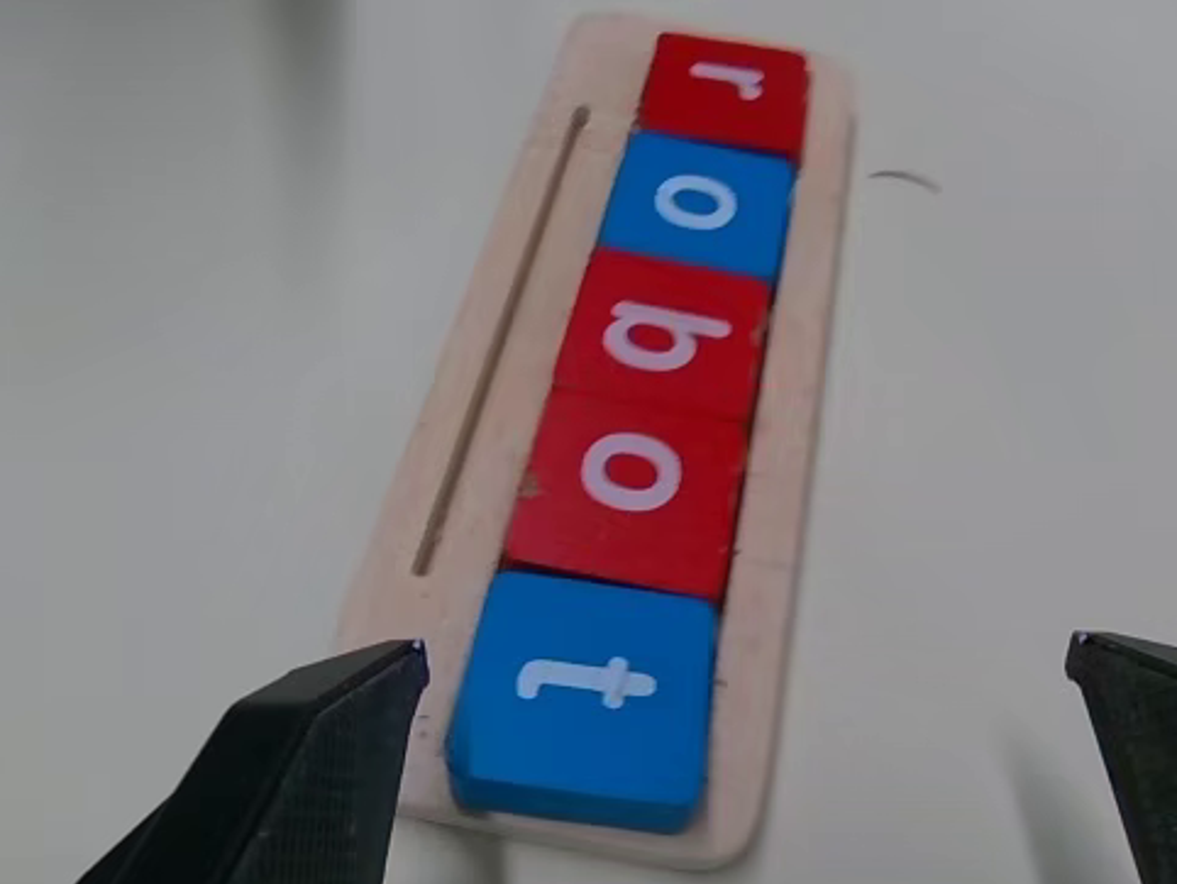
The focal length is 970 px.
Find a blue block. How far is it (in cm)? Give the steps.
Pixel: (584, 699)
Edges: (461, 686), (708, 716)
Apparent size = sqrt((708 - 461)**2 + (716 - 686)**2) = 249 px
Real size ~ 3.2 cm
Depth = focal length * real size / apparent size = 970 * 3.2 / 249 = 12.5 cm
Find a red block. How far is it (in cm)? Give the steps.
Pixel: (628, 499)
Edges: (526, 474), (732, 513)
Apparent size = sqrt((732 - 526)**2 + (513 - 474)**2) = 210 px
Real size ~ 3.0 cm
Depth = focal length * real size / apparent size = 970 * 3.0 / 210 = 13.9 cm
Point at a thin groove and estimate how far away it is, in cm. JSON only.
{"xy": [579, 115], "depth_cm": 18.2}
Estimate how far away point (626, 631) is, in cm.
12.9
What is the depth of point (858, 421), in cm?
15.8
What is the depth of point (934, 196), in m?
0.185
